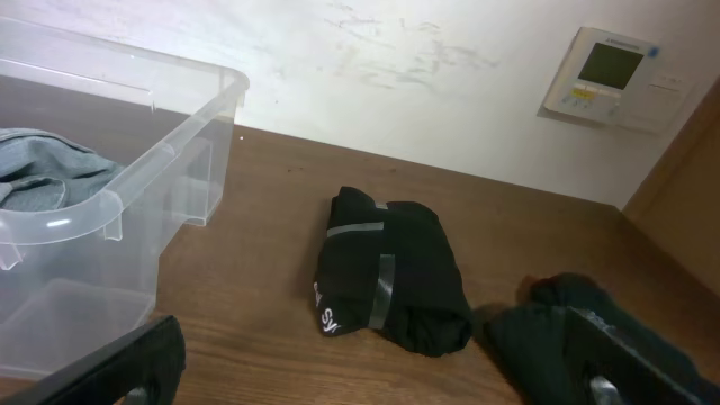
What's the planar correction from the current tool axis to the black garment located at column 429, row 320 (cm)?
right 5.6 / down 13.2

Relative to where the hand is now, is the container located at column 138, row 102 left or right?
left

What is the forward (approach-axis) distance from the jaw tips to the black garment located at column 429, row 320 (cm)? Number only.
15.0

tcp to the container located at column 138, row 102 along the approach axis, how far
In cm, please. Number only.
31.8

